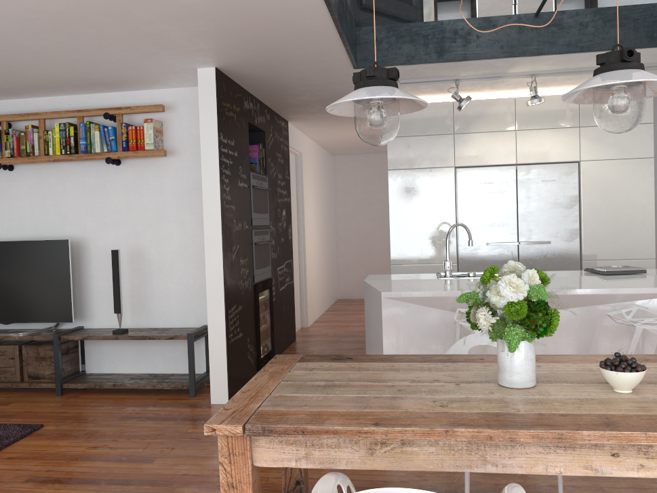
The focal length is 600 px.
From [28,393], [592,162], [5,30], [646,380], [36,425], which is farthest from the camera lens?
[592,162]

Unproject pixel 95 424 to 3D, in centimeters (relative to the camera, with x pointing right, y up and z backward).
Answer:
(-160, -123, -416)

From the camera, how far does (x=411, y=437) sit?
5.67 ft

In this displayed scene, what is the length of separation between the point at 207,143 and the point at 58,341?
2051 millimetres

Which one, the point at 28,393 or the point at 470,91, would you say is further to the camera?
the point at 470,91

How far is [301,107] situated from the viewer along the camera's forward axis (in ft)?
19.9

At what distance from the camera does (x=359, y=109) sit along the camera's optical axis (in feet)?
7.01

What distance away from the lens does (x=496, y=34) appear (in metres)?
4.39

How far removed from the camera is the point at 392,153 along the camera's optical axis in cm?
575

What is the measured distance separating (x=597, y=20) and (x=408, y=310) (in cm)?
250

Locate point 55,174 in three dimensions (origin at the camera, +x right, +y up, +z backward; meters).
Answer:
(-2.37, 0.63, -5.24)

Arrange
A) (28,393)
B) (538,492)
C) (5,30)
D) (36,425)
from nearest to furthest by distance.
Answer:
(538,492) < (5,30) < (36,425) < (28,393)

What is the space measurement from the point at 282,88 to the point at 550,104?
246 cm

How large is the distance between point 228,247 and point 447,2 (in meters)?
2.35

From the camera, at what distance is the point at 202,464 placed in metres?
3.38

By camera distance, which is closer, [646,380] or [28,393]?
[646,380]

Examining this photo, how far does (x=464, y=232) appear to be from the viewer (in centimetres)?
570

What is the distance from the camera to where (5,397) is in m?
4.91

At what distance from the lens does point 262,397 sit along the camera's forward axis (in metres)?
2.10

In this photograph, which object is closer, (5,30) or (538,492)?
(538,492)

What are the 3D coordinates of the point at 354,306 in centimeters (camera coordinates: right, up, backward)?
(41, -95, -951)

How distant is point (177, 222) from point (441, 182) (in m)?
2.46

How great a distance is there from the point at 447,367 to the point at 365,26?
303cm
